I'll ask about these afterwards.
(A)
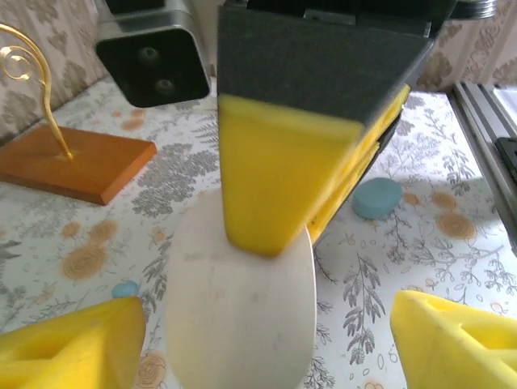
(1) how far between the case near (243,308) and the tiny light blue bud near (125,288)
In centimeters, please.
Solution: 24.6 cm
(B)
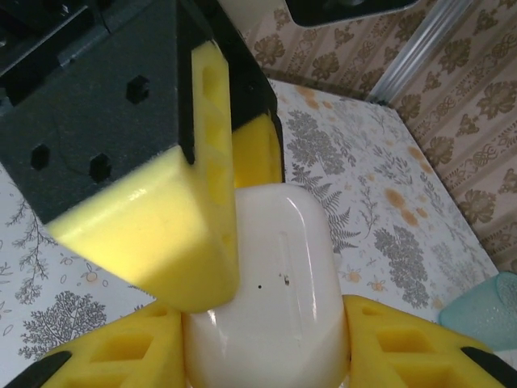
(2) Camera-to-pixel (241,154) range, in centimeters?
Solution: 11.3 cm
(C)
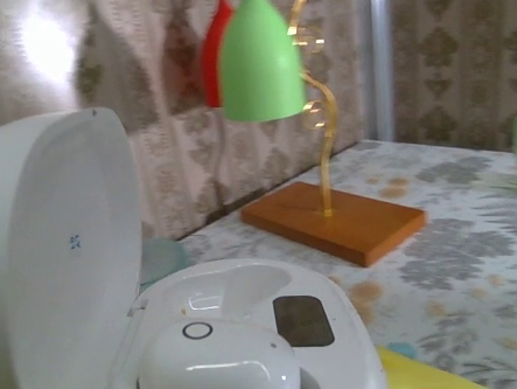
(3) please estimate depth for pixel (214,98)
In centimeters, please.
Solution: 56.8 cm
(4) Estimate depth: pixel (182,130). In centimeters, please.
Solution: 60.7 cm
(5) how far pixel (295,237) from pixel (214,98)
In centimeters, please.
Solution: 20.0 cm
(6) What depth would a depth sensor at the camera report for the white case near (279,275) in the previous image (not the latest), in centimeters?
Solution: 8.1 cm
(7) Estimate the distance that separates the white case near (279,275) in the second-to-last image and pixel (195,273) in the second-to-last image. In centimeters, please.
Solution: 2.3 cm
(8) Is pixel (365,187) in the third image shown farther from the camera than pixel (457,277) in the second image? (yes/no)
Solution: yes
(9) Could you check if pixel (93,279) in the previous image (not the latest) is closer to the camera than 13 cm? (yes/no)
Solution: no
